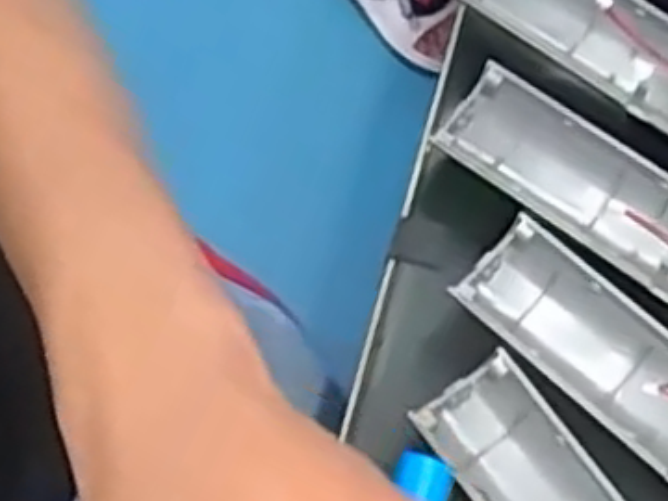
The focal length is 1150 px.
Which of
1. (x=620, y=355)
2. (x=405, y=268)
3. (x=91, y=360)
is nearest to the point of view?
(x=91, y=360)

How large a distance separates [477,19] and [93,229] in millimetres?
150

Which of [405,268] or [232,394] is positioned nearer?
[232,394]

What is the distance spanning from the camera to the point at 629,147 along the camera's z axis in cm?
35.7

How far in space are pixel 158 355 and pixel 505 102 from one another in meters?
0.151

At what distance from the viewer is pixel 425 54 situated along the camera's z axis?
45.69 inches

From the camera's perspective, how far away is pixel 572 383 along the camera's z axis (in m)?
0.335

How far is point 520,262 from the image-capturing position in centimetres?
35.0

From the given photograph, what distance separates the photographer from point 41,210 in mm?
304

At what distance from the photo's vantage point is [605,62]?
376mm

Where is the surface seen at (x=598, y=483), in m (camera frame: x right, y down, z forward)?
(0.075, 0.066, 0.321)

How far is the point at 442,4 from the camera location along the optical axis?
1122 millimetres

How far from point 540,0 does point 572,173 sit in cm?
6.2

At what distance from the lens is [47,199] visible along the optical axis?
0.304 metres

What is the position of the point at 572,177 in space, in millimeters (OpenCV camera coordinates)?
(75, -23, 363)

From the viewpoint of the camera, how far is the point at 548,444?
1.073 feet

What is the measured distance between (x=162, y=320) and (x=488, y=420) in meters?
0.107

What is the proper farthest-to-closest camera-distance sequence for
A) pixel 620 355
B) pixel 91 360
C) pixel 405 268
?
pixel 405 268, pixel 620 355, pixel 91 360

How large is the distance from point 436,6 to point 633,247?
2.664ft

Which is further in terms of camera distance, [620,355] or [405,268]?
[405,268]

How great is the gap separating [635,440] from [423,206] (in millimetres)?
107

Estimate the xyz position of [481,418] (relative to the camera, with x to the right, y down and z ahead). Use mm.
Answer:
(44, 50, 336)
